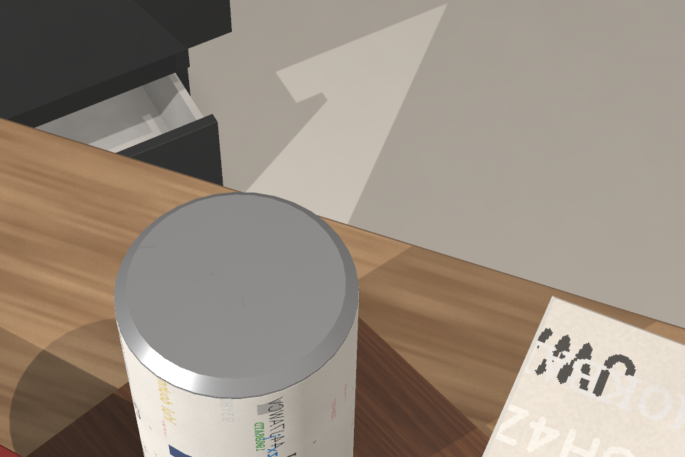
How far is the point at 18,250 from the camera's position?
604 mm

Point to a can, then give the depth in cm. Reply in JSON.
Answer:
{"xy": [240, 330], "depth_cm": 45.2}

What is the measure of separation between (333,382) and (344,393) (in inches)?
0.74

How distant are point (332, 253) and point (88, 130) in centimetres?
125.5

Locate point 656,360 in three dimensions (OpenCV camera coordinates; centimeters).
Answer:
(5.2, 2.2, 25.6)

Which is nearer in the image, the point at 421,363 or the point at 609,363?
the point at 609,363

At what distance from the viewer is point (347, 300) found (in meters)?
0.460

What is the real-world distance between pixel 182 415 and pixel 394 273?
16.0cm

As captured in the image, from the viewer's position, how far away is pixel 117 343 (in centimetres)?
57.9

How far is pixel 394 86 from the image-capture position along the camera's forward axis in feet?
5.757

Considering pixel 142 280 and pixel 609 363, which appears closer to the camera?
pixel 609 363

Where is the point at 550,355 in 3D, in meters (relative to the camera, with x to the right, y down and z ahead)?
(0.035, 0.021, 0.256)

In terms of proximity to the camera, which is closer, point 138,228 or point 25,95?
point 138,228

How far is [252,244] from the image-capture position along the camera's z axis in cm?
47.0

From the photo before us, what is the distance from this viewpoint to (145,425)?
490mm

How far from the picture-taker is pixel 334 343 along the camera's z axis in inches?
17.83

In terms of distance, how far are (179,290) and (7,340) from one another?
0.475 feet

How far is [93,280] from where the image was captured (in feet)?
1.955
